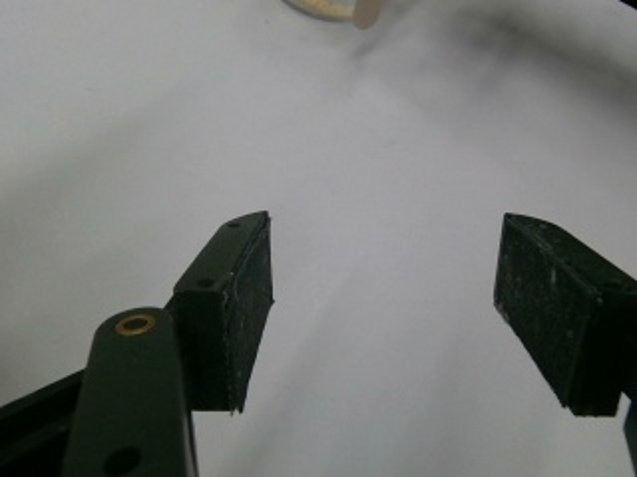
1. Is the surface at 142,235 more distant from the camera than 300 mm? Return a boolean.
False
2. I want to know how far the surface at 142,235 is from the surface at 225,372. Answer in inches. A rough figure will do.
Around 5 in.
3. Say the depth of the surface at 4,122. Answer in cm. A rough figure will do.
Around 21 cm.
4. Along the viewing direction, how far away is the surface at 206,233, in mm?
Around 203 mm.
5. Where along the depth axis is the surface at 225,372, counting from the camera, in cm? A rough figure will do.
Around 7 cm.
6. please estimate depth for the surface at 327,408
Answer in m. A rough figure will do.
Around 0.18 m.
